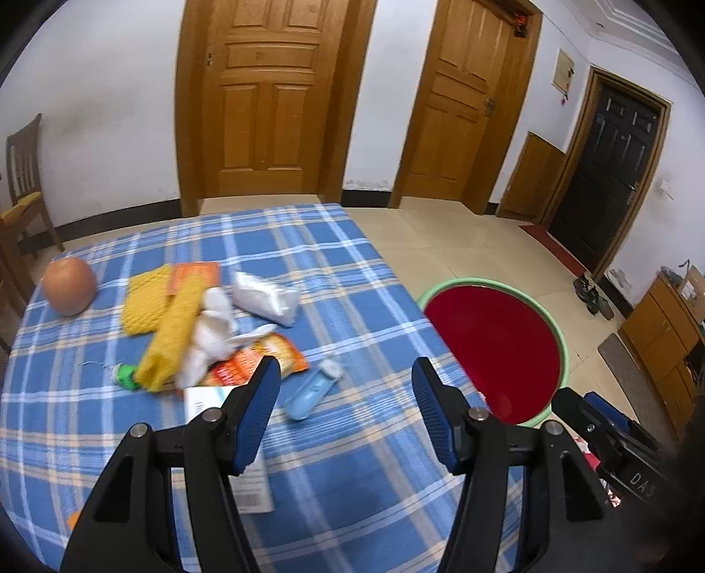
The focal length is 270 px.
Find the distance between the white crumpled tissue wad at (212, 339) and the camera. About 17.9 cm.
Report the point-to-point distance between the small pale blue plastic packet at (311, 388) and the yellow knitted cloth at (169, 328). Approximately 11.9 cm.
From the camera's point of view, is the blue plaid-clothed worktop at (335, 283) more than 70 cm away? Return a boolean. false
What depth does the camera see the small pale blue plastic packet at (311, 388) at? Roughly 20.8 cm.
Depth comparison between the yellow knitted cloth at (169, 328) and the point at (299, 250): which is farther? The point at (299, 250), it's more distant.
I'm trying to tell which is farther from the camera, the point at (512, 258) or the point at (215, 117). It would be the point at (512, 258).
